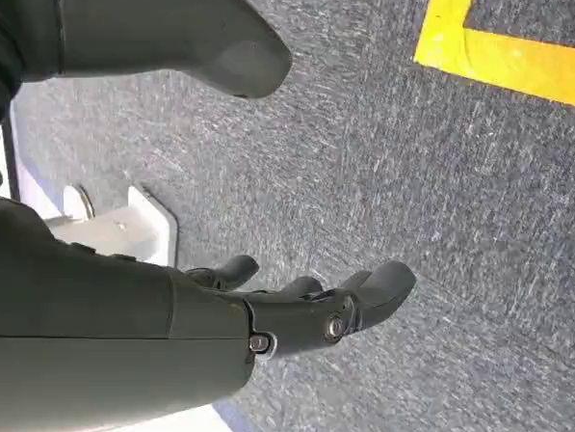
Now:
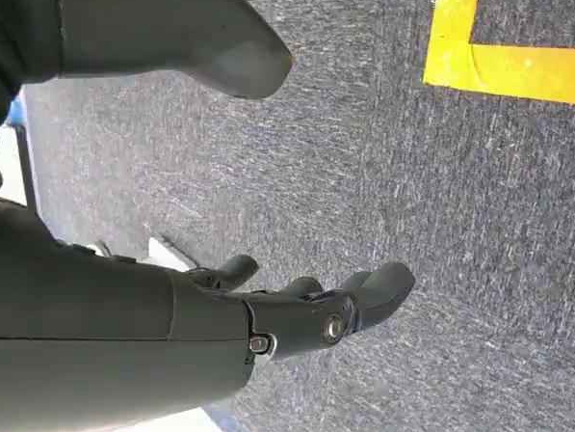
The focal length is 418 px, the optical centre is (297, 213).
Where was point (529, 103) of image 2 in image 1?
[511, 95]
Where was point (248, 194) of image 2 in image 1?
[232, 153]
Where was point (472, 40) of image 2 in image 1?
[466, 24]
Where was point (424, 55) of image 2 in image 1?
[417, 33]
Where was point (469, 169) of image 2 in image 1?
[448, 152]
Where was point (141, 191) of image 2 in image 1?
[123, 138]
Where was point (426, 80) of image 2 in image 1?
[416, 59]
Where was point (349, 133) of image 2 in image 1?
[336, 103]
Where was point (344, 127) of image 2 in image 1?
[332, 97]
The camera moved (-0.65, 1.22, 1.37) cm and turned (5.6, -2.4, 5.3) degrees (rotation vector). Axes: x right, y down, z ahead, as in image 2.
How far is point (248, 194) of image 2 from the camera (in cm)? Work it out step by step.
Match in image 1: (232, 153)
Lens distortion: small
Corrected for the turn = (232, 153) rotated by (-5.6, 2.4, -5.3) degrees = (247, 200)
Parallax in y = 200 - 194 = 6 px, too small to triangulate
Estimated depth ≈ 99.6 cm
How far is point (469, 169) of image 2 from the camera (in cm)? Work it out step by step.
Match in image 1: (448, 152)
Lens distortion: small
Corrected for the turn = (448, 152) rotated by (-5.6, 2.4, -5.3) degrees = (462, 178)
Parallax in y = 178 - 169 = 9 px, too small to triangulate
Estimated depth ≈ 60.0 cm
